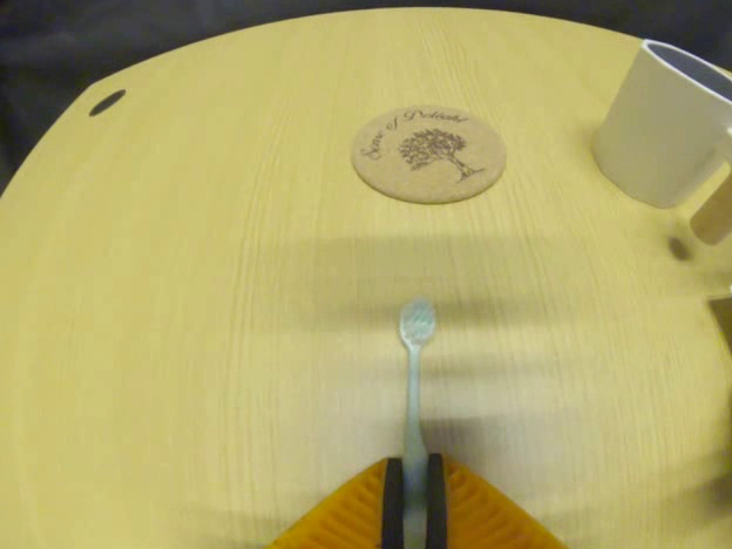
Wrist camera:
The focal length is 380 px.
1. How far from the camera would you say the wooden desktop located at [155, 327] is? Report lengths in millimetres. Spell it out.
two hundred seven millimetres
2. From the camera's point of view, is the pale green toothbrush located at [414, 374] more than 70 millimetres away?
yep
3. what is distance of the point at [689, 359] to the camera
Report lengths in millimetres. Spell it out.
one hundred fifty-three millimetres
4. Give an estimate of the distance between the cork coaster located at [428, 154] and the wooden desktop located at [155, 327]. Report lengths in millimetres. Spell it out.
two hundred eighteen millimetres
5. So how far away from us is the cork coaster located at [428, 154] in this picture? Report lengths in millimetres. Spell it out.
two hundred forty-one millimetres
6. distance from camera to the point at [686, 475]? Report lengths in millimetres. Spell it out.
one hundred twenty millimetres
7. Is the point at [347, 404] in front of the point at [135, 170], as seen from the camera?
yep
